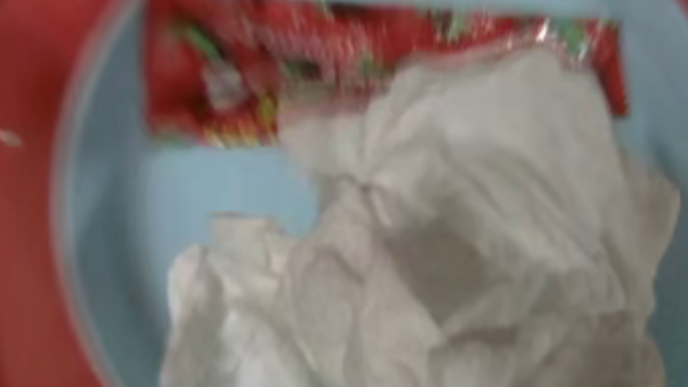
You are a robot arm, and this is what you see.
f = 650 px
Point (602, 65) appears at a camera distance of 184 millimetres.
Taking depth into account, point (151, 299) and point (293, 335) are 71 millimetres apart.
As the crow flies, point (556, 31) to point (602, 65) is 17 millimetres.
The estimated distance from point (27, 51) to point (167, 175) is 49 millimetres.
Seen from the camera, point (151, 299) lies at a depth of 177 millimetres.
